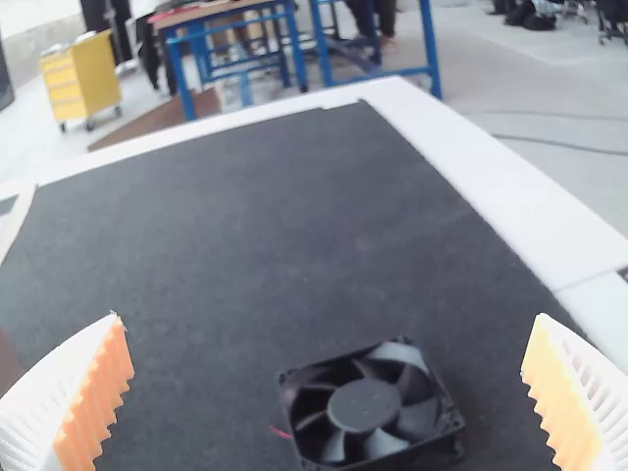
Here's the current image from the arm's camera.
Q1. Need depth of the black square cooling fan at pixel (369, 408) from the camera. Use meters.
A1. 0.3

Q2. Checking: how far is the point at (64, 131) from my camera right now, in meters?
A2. 4.3

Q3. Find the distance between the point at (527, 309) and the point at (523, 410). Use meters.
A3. 0.1

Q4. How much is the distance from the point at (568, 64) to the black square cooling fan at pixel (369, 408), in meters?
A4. 4.6

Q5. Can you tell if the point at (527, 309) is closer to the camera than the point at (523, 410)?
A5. nope

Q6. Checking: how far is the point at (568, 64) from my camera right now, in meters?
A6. 4.0

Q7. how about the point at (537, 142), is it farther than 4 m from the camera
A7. nope

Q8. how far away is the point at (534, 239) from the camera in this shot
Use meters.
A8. 0.5

